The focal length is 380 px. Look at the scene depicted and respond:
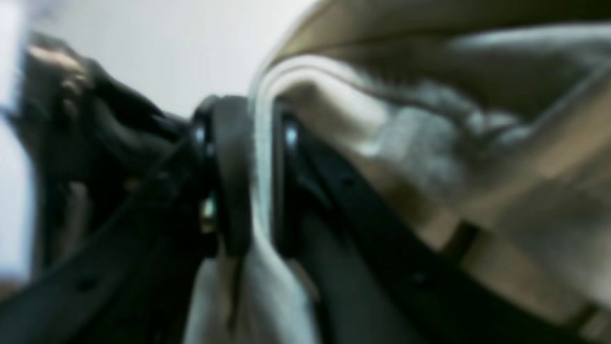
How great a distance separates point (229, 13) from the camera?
0.750 ft

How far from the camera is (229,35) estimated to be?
0.226 meters

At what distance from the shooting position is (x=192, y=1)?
0.762 ft

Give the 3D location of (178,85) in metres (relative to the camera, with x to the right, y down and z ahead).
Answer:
(-0.077, -0.052, 0.221)

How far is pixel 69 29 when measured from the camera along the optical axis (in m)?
0.238

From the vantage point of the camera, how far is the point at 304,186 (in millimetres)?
89

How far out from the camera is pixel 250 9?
0.748 feet

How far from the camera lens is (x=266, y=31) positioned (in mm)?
225

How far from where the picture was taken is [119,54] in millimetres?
229

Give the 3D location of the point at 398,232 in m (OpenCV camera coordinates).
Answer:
(0.016, 0.011, 0.071)

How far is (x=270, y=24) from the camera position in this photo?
8.87 inches

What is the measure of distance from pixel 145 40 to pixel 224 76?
0.061 meters

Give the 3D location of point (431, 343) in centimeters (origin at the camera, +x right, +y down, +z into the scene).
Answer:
(1.6, 2.2, 5.2)
